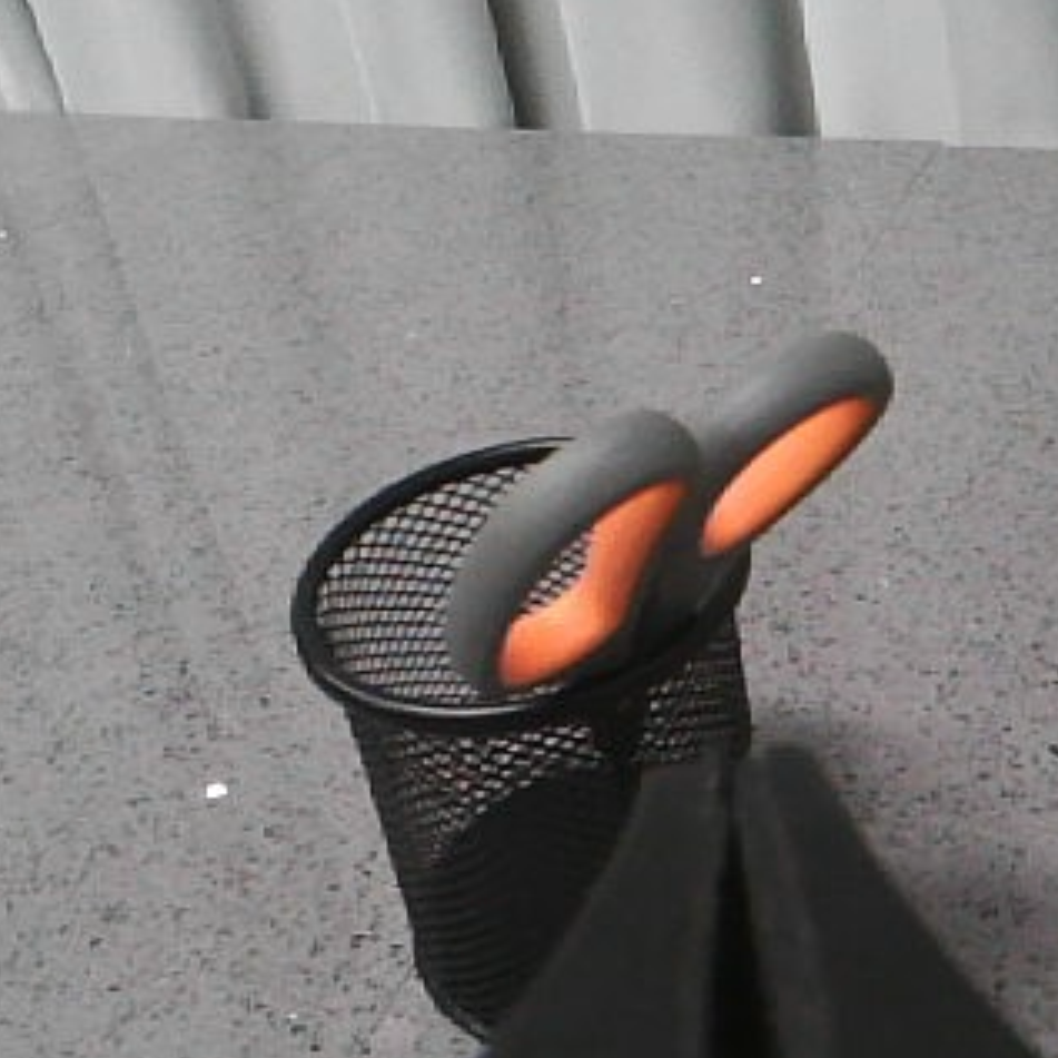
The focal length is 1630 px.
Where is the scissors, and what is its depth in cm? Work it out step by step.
Position in the image: (669, 502)
Edge pixels: (462, 669), (860, 337)
Apparent span = √((860 − 462)² + (669 − 337)²) = 518 px
Physical span ≈ 7.8 cm
Depth = focal length × physical span ÷ apparent span = 1630 × 7.8 ÷ 518 = 24.5 cm
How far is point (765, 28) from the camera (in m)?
0.74
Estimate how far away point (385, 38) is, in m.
0.79
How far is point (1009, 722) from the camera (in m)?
0.40
